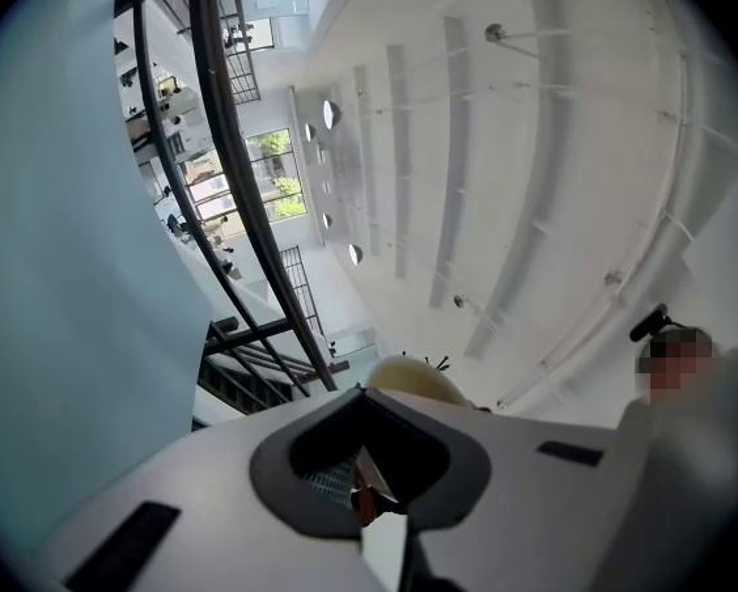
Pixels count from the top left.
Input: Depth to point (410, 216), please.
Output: 4.48 m
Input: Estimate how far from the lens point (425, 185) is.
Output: 3.58 m
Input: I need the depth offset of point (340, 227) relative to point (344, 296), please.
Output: 1.58 m
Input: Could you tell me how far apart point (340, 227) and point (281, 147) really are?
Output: 3.62 m
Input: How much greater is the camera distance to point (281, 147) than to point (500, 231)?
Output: 2.97 m
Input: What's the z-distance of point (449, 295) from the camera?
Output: 4.10 m
